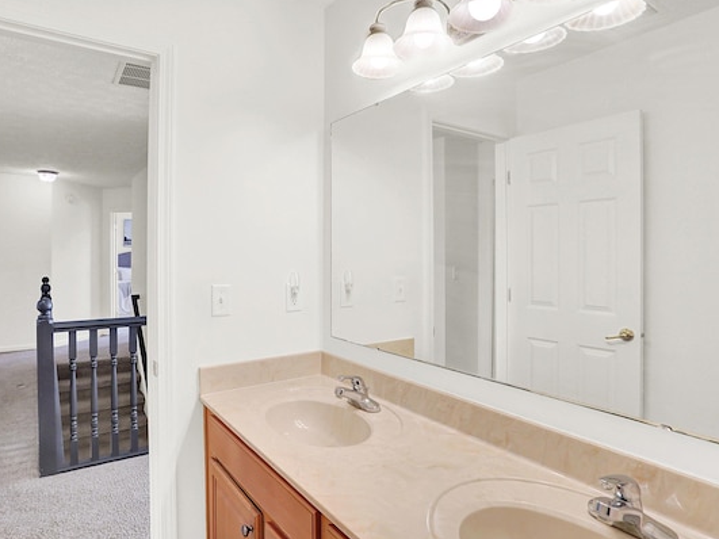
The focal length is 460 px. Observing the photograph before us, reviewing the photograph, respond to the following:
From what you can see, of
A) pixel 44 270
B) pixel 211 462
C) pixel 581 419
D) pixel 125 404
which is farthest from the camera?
pixel 44 270

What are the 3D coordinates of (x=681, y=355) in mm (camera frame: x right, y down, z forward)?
(627, 168, 936)

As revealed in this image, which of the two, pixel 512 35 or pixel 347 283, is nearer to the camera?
pixel 512 35

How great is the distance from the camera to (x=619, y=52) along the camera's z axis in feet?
3.31

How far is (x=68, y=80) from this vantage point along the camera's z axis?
2.81 meters

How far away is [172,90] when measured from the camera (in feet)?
5.14

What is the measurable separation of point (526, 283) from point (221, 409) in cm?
103

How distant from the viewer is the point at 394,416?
1464mm

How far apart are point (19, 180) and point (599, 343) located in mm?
7277

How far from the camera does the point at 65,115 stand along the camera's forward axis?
3.50 m

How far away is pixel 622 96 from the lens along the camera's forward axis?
1001 millimetres

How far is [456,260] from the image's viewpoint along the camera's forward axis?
4.74ft

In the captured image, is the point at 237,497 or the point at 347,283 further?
the point at 347,283

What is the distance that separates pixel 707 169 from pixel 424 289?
84 centimetres

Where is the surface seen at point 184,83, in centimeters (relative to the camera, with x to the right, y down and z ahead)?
(-63, -67, 160)

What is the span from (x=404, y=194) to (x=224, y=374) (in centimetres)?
94

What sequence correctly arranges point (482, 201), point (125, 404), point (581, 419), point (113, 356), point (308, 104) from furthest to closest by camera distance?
point (125, 404) > point (113, 356) > point (308, 104) > point (482, 201) > point (581, 419)

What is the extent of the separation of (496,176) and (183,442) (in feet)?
4.58

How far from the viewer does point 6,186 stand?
5843 mm

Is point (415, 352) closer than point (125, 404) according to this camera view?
Yes

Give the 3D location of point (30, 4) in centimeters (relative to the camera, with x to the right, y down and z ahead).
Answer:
(-99, -80, 131)

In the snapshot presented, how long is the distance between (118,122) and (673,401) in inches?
163

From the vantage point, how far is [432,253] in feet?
5.04
